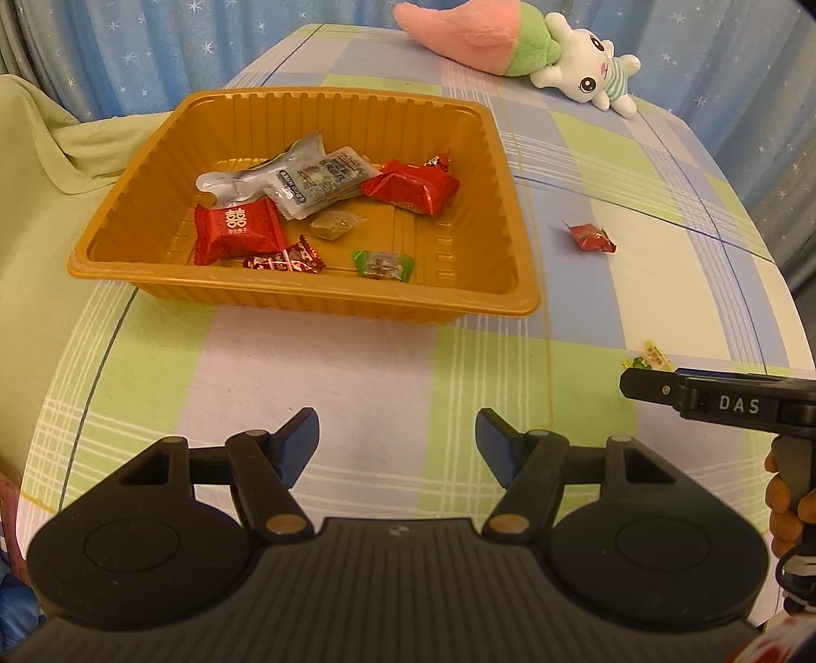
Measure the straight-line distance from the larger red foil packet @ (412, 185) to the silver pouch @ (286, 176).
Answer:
9.4cm
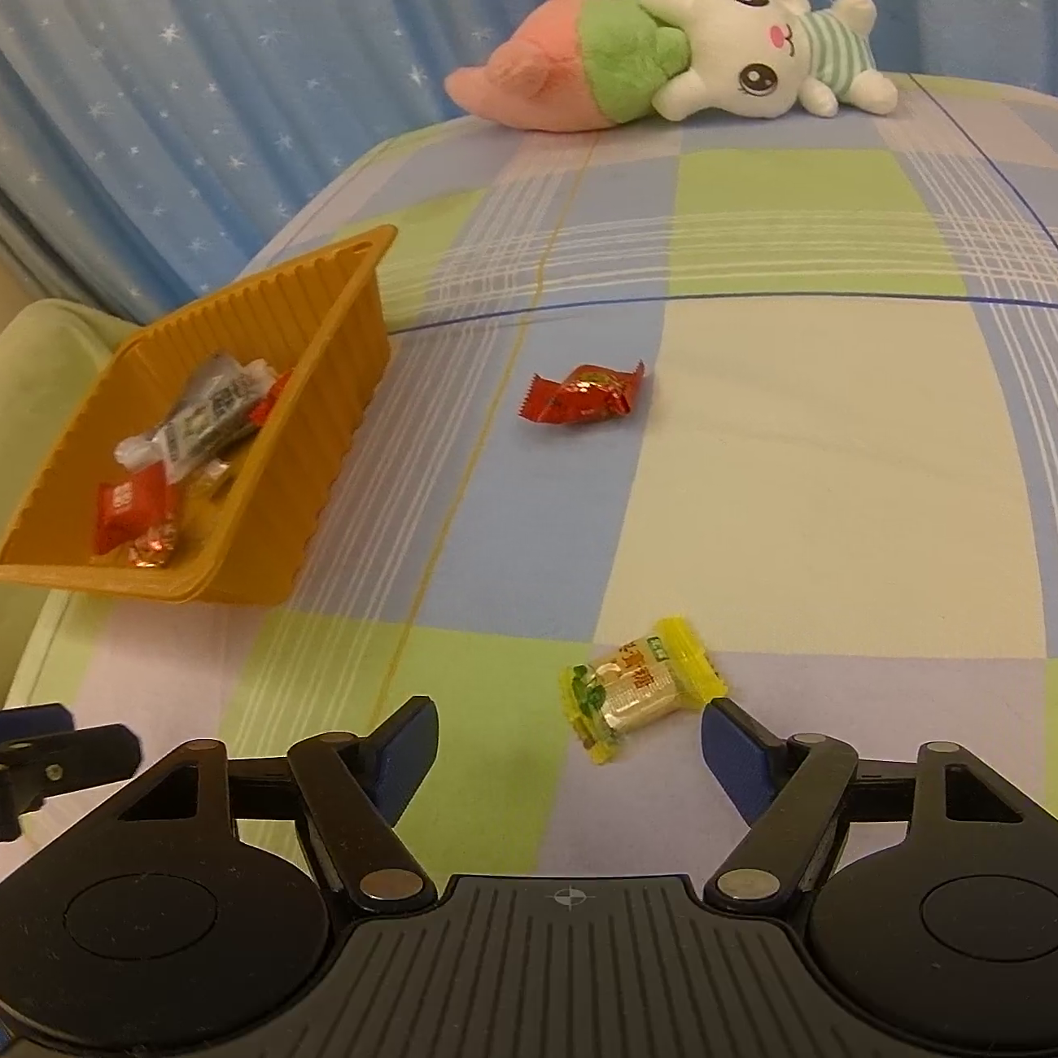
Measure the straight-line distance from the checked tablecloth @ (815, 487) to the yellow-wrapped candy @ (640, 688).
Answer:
9.4cm
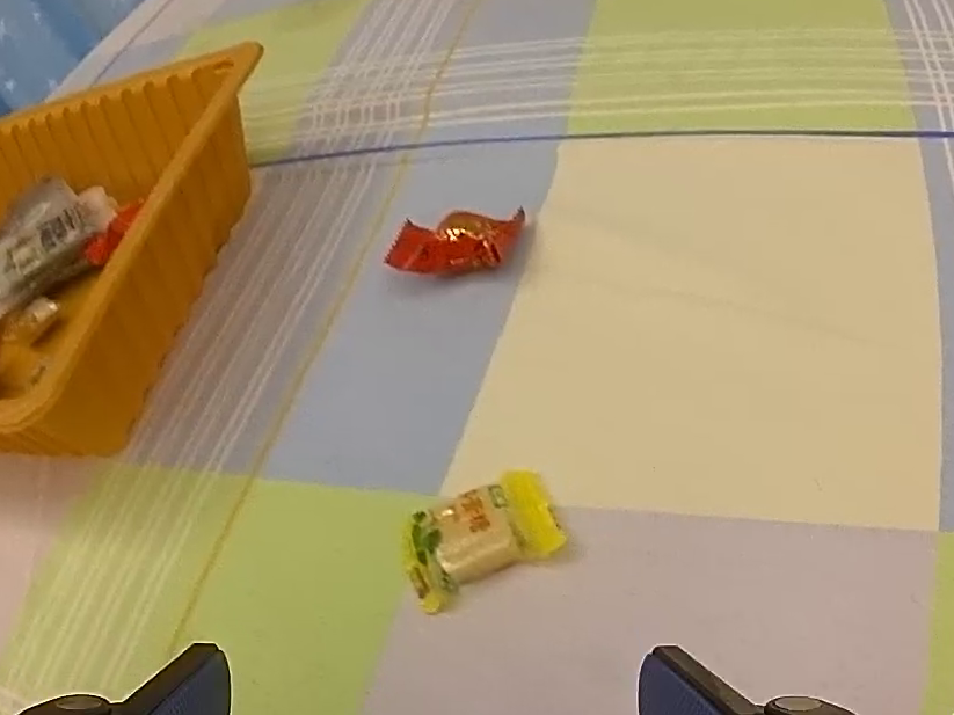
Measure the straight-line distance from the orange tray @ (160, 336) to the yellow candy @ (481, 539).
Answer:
17.4cm
